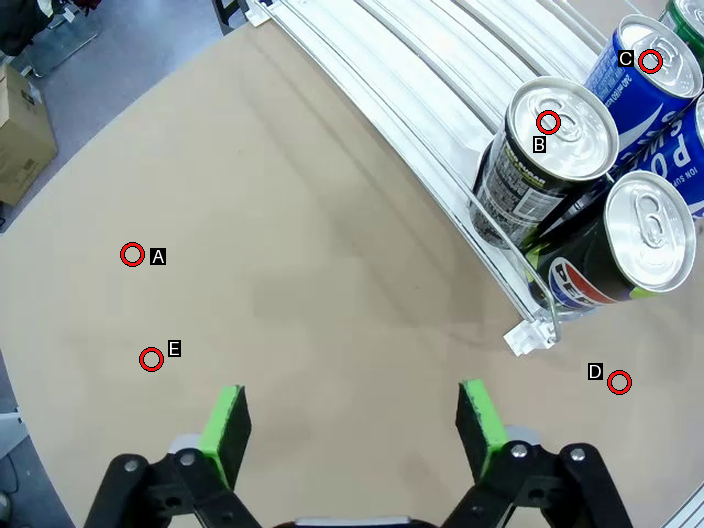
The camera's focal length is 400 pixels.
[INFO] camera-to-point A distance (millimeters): 292
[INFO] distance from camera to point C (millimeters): 125
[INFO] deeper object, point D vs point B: point D
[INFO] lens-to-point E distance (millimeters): 274
